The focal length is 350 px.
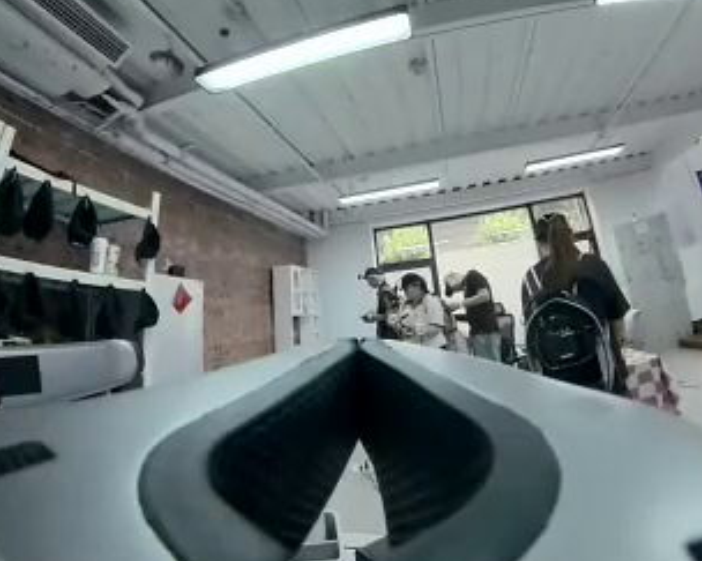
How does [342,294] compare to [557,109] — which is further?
[342,294]

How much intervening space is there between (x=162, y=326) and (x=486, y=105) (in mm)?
3196

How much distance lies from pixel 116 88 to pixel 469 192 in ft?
15.048

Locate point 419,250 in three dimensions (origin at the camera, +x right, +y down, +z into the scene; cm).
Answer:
(100.0, -41.9, 510.5)

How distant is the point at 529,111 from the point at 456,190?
6.648ft

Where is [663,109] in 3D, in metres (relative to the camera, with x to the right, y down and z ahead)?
(3.509, -1.634, 2.725)

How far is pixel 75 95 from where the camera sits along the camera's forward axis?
5.908 feet

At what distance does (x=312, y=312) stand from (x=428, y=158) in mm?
2822

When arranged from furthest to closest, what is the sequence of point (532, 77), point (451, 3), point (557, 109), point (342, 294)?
1. point (342, 294)
2. point (557, 109)
3. point (532, 77)
4. point (451, 3)

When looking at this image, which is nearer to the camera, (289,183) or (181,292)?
(181,292)

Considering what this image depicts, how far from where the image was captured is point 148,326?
1.925 meters

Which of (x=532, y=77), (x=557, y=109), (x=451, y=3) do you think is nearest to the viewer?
(x=451, y=3)

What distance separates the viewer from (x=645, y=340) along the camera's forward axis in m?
4.095

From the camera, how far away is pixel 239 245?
13.912 feet

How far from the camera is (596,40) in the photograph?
1882 mm

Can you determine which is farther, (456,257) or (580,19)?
(456,257)

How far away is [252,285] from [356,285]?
151.5 cm

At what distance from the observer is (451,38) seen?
75.14 inches

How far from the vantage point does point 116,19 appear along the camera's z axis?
1490 millimetres

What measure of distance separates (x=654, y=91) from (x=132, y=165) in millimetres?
5201

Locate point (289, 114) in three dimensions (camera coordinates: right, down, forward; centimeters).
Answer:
(-56.1, -144.7, 281.8)

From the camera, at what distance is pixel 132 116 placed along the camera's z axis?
2093mm

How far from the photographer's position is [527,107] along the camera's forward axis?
287.3 centimetres
